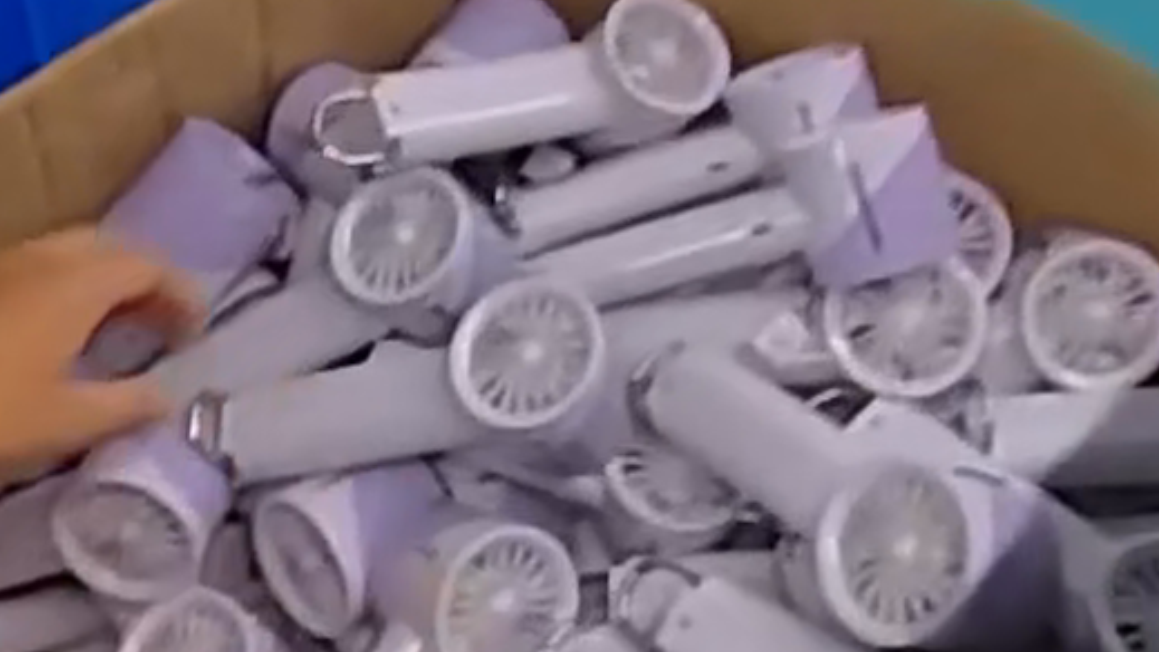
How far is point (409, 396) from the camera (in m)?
0.704
